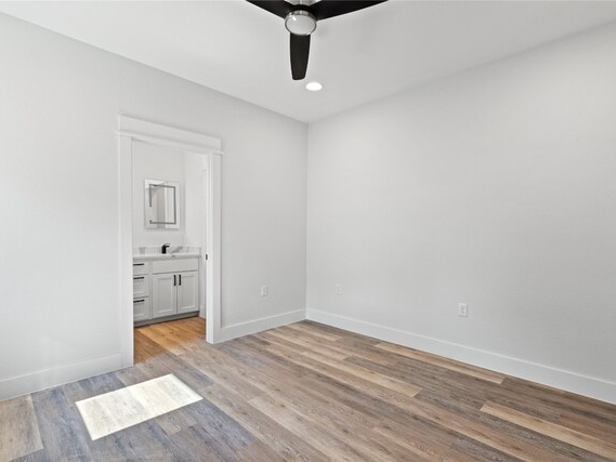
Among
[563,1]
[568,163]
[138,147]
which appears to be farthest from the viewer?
[138,147]

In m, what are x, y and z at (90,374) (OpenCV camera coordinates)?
(-1.71, 1.13, 2.66)

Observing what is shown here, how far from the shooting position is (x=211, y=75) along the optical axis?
10.2 ft

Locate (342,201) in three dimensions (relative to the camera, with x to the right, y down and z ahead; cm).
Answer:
(42, -35, 403)

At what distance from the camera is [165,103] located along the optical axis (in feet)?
10.1

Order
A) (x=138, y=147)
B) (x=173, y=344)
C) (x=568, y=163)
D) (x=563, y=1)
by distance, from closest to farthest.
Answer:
1. (x=563, y=1)
2. (x=568, y=163)
3. (x=173, y=344)
4. (x=138, y=147)

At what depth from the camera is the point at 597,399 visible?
233cm

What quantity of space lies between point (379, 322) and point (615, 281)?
2005 millimetres

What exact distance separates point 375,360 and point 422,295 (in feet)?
2.59

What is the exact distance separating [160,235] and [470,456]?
4455 mm

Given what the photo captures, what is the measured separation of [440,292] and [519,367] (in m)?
0.83

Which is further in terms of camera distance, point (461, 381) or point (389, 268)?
point (389, 268)

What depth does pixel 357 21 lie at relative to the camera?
230 centimetres

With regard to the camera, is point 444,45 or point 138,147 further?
point 138,147

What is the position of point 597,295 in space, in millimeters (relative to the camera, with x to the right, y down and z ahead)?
(2039, 459, 2360)

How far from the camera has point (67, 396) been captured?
7.73ft

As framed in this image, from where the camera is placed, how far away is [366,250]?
3778 millimetres

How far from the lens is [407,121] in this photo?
3.41m

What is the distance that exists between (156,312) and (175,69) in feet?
9.11

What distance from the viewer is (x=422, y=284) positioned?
10.8 ft

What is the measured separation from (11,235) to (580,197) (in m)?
4.02

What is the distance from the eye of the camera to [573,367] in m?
2.44

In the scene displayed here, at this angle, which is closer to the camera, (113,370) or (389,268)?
(113,370)
